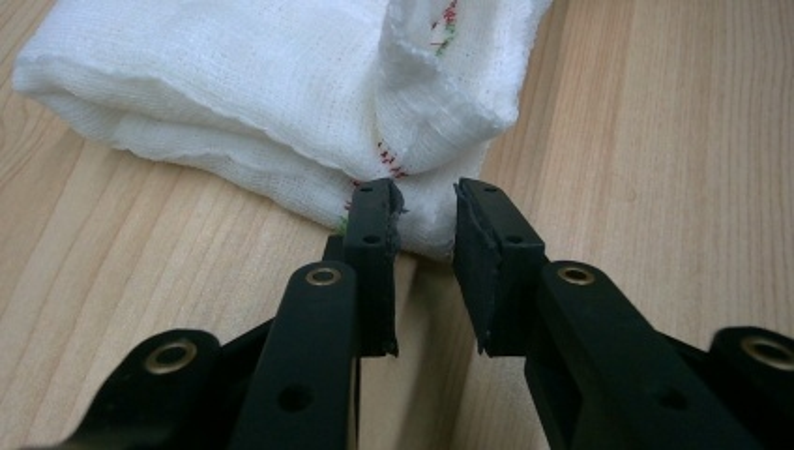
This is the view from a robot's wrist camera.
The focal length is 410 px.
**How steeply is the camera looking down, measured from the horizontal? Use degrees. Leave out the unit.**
67

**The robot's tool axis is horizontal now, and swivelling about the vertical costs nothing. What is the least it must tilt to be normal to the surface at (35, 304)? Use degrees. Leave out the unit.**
90

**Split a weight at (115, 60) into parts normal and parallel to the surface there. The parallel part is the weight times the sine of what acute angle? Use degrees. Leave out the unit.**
19

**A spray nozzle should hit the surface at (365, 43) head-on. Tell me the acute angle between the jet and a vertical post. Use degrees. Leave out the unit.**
10

